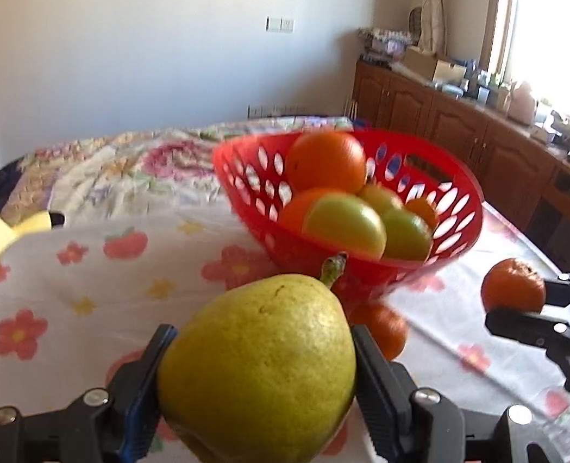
Euclidean pixel (501,174)–pixel (353,37) (meters): 1.37
depth to pixel (293,391) (meters): 0.07
pixel (195,291) depth (from camera) (meters): 0.28
viewer distance to pixel (345,90) (meters): 2.22
pixel (353,37) observed depth (meters): 1.98
depth at pixel (501,174) (meters): 1.27
pixel (424,321) depth (from camera) (meters): 0.27
